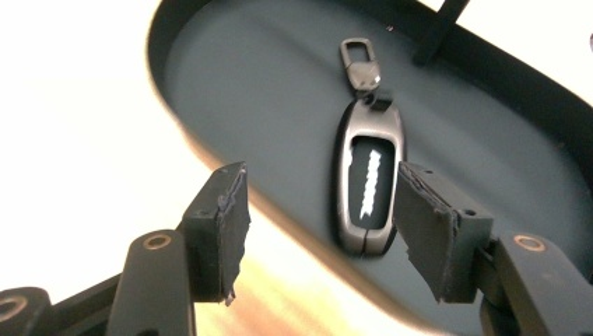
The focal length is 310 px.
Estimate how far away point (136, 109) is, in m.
0.20
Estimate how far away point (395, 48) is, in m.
0.21
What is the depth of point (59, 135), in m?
0.19
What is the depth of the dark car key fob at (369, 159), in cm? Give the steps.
True size ≈ 9.2 cm
Opposite edges: (369, 93), (369, 254)
Size in pixels = 254 - 93 = 161 px
Depth = focal length × true size / size in pixels = 310 × 9.2 / 161 = 17.7 cm
